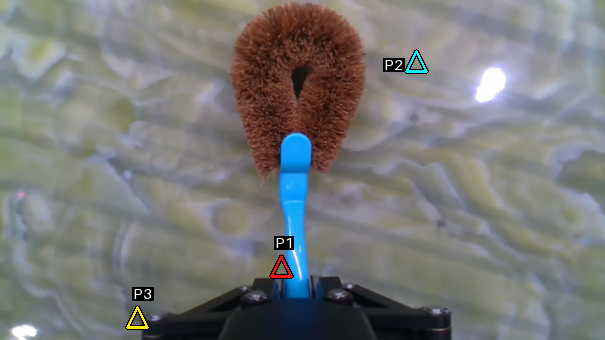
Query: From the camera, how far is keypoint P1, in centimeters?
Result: around 32.9 cm
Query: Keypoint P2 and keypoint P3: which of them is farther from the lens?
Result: keypoint P3
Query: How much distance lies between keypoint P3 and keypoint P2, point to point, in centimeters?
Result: around 29.1 cm
